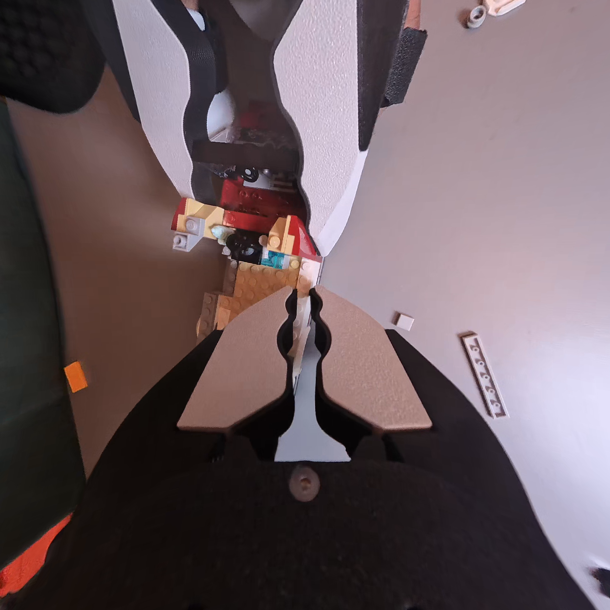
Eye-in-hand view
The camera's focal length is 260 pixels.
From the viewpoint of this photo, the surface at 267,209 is 0.139 meters away.
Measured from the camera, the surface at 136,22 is 0.086 meters away.
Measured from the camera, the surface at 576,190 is 0.126 meters away.
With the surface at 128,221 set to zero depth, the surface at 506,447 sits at -0.058 meters.
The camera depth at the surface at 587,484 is 0.134 meters.
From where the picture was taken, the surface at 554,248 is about 0.130 meters away.
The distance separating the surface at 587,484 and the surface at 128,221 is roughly 0.335 meters.
